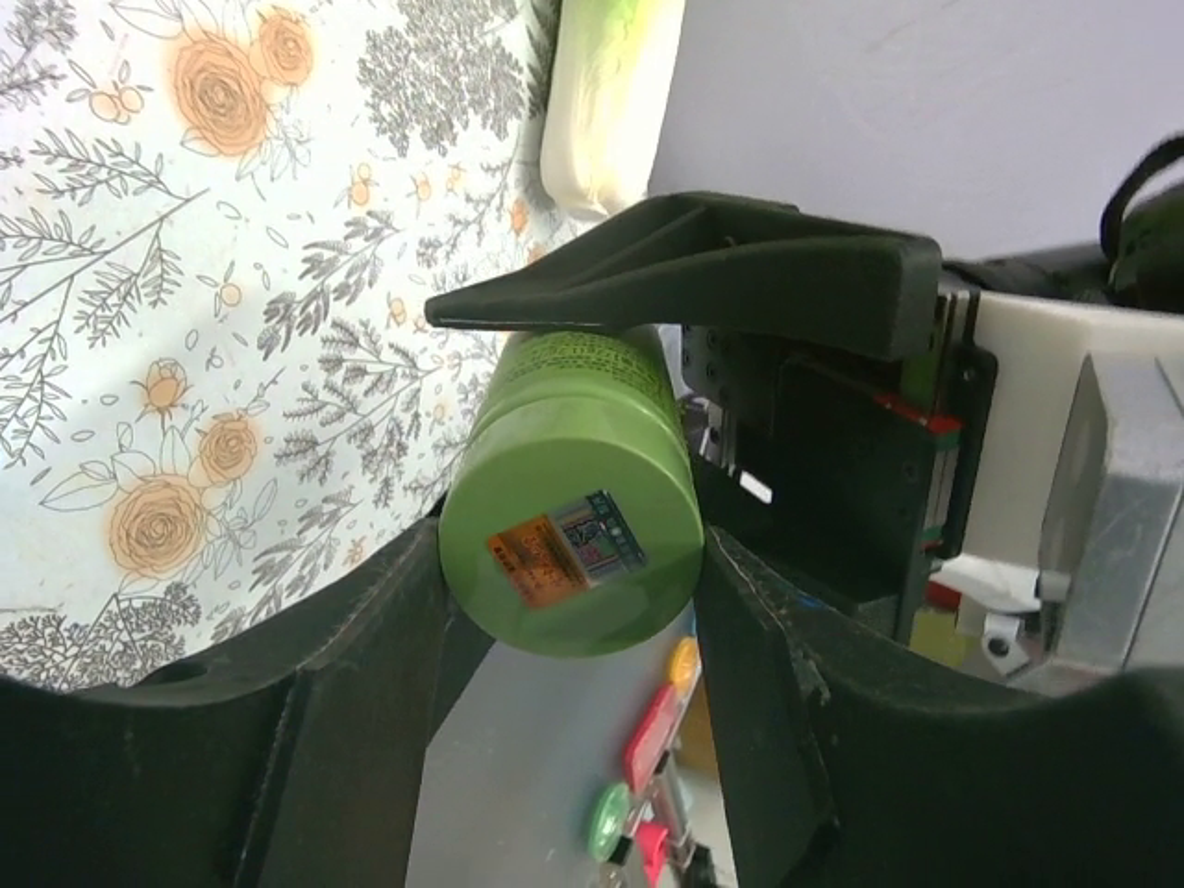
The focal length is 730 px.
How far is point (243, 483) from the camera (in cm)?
31.5
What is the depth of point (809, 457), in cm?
18.2
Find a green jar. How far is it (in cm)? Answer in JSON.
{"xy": [568, 522], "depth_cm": 13.1}
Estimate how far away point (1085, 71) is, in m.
0.485
